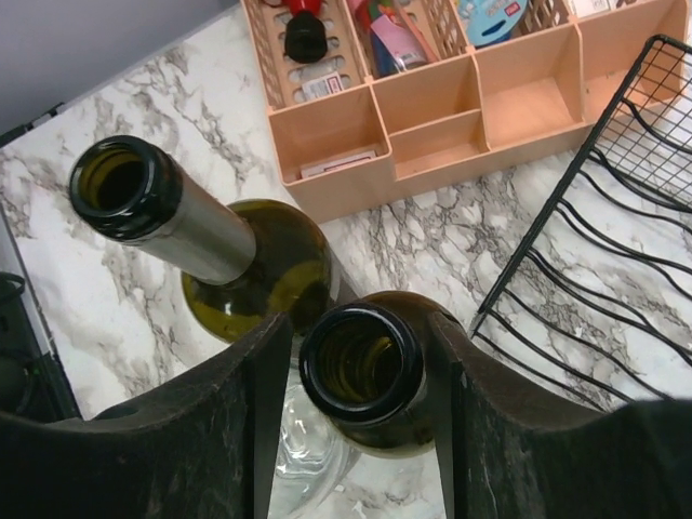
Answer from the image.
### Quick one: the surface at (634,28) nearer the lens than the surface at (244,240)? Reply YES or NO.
NO

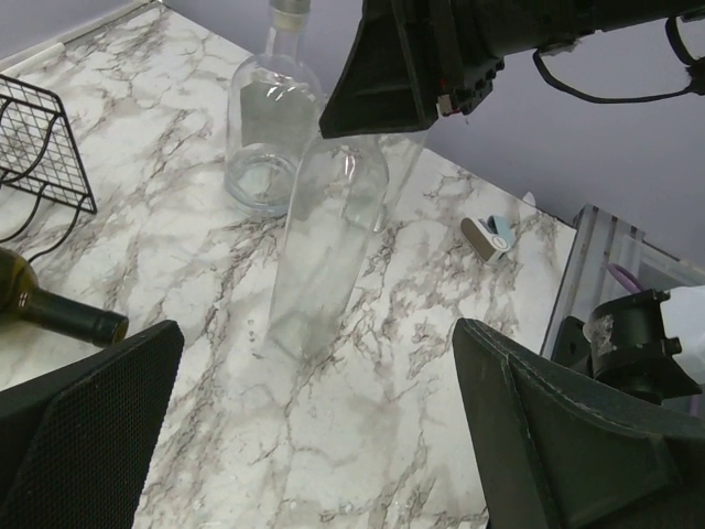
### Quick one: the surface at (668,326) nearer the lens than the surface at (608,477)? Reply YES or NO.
NO

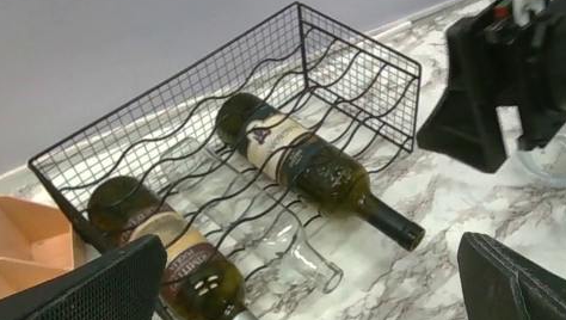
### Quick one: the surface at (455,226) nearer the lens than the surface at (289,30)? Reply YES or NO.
YES

